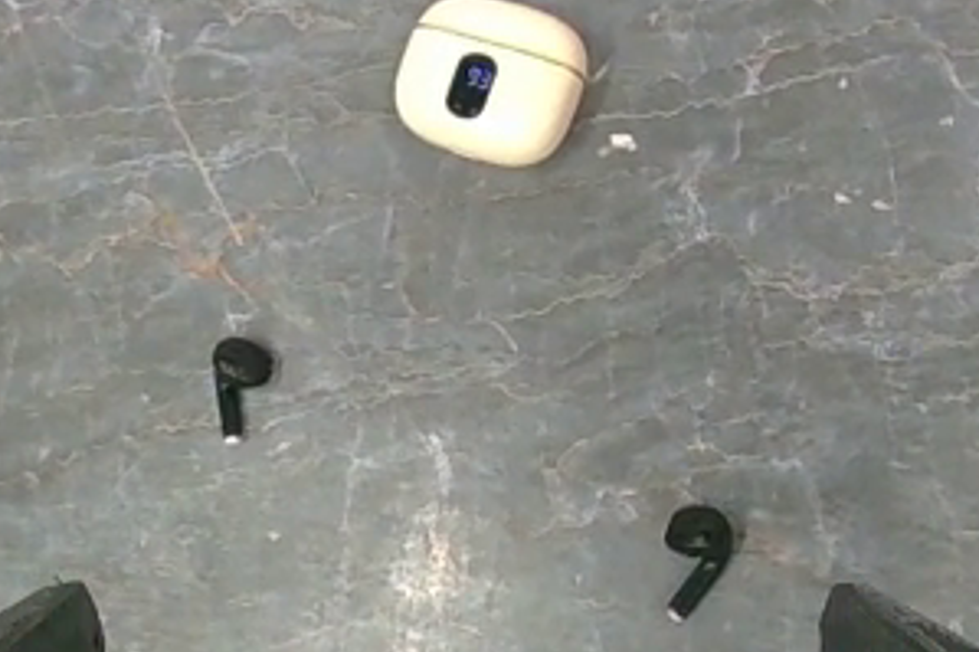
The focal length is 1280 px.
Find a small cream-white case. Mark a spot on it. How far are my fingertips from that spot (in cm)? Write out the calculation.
Where the fingertips would meet: pixel (455, 617), depth ≈ 14.9 cm
Small cream-white case: pixel (512, 122), depth ≈ 35.9 cm
Forward = object depth - fingertip depth = 35.9 - 14.9 = 21.0 cm
Right of the fingertips ≈ 1.3 cm
Down from the fingertips ≈ -10.9 cm
Distance = √(forward² + right² + down²) = √(21.0² + 1.3² + (-10.9)²) = 23.7 cm
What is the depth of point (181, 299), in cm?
40.5
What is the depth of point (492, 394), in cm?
37.4
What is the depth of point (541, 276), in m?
0.374
